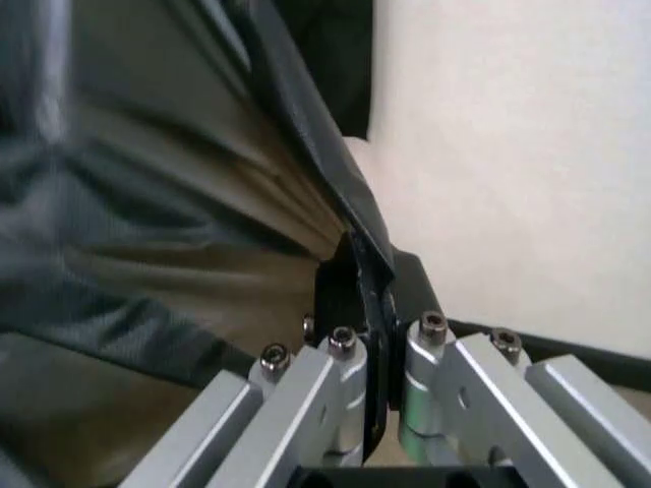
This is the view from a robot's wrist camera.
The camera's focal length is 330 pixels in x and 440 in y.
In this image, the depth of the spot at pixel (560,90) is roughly 11.4 inches.
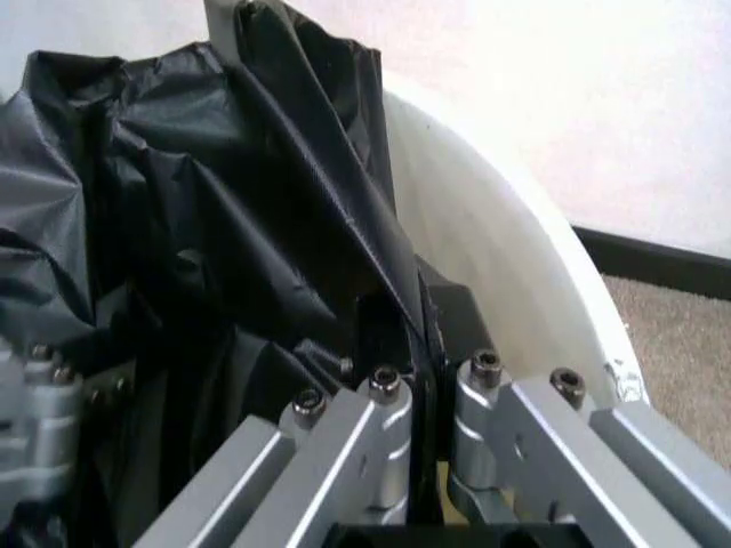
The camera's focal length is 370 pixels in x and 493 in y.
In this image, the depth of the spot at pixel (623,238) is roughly 18.4 inches.
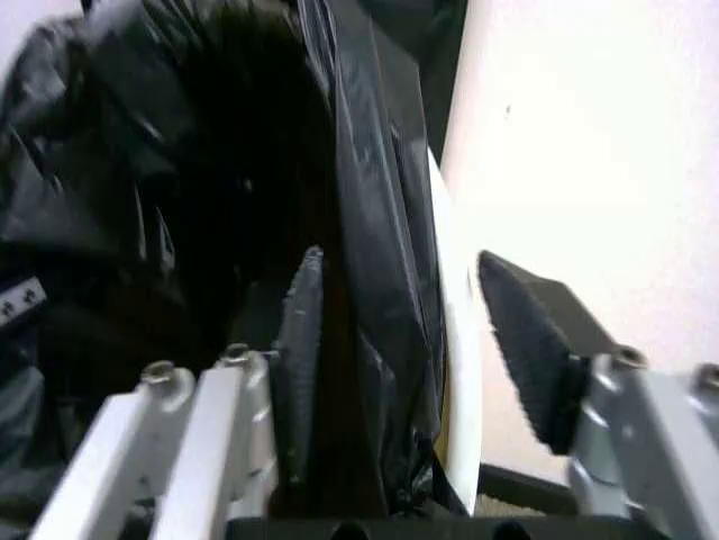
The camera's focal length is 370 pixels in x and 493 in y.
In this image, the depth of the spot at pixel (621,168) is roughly 13.2 inches.
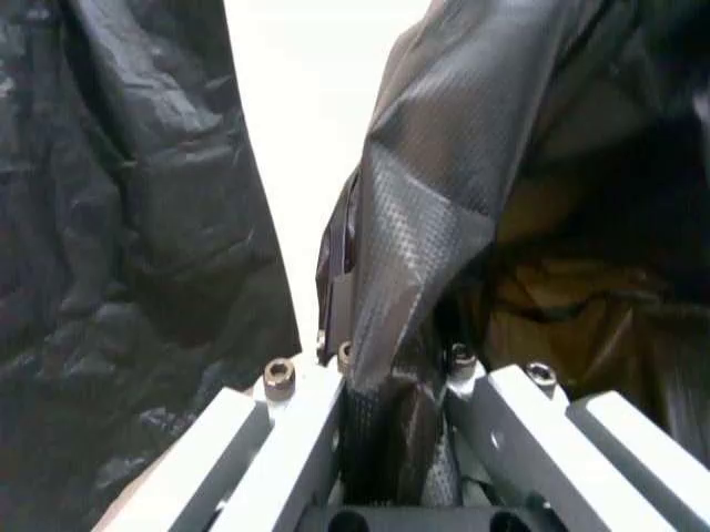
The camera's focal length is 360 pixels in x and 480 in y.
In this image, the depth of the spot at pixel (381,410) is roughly 3.3 inches.
